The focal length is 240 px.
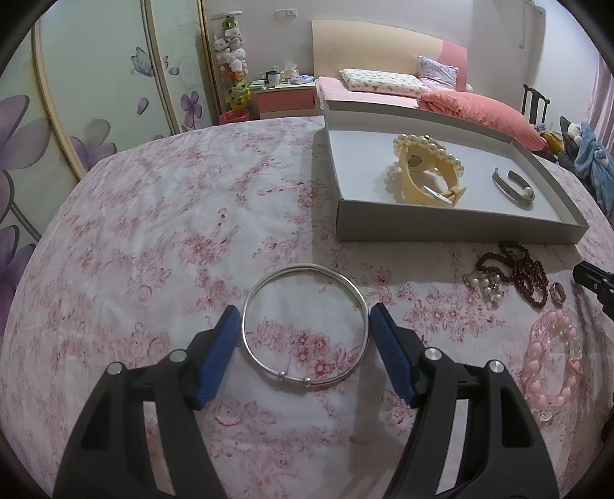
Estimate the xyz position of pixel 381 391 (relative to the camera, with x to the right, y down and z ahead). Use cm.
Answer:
(3.7, 7.0, 9.8)

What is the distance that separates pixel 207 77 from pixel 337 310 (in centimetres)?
217.2

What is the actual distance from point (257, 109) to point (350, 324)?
2.002 metres

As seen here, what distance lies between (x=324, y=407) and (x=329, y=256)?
0.091 metres

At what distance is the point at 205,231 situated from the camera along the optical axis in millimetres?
168

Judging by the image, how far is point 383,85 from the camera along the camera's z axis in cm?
131.6

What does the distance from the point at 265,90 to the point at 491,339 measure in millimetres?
1898

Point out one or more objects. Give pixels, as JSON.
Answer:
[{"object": "thin silver bangle", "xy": [306, 326]}]

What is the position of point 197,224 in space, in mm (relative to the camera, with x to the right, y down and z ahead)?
(-86, -20, 173)

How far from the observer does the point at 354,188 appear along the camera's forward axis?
0.191m

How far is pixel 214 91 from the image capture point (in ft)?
5.331

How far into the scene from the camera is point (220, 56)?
4.245 feet

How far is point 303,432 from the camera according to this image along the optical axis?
0.087 m

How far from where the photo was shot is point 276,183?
0.661ft

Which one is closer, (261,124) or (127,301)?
(127,301)

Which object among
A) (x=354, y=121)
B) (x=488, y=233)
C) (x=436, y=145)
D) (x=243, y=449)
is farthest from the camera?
(x=354, y=121)

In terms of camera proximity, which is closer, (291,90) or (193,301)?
(193,301)

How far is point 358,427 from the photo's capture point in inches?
3.43
